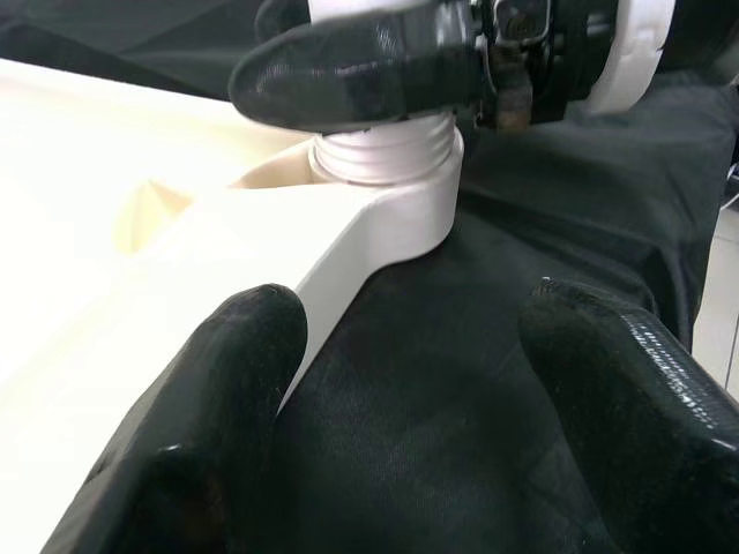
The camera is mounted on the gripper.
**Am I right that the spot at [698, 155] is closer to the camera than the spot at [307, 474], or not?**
No.

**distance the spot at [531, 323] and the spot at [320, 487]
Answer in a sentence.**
The spot at [531, 323] and the spot at [320, 487] sit about 2.5 in from each other.

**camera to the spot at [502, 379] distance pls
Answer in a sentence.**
In camera coordinates, the spot at [502, 379] has a depth of 5.1 in.

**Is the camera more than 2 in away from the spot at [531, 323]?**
Yes.

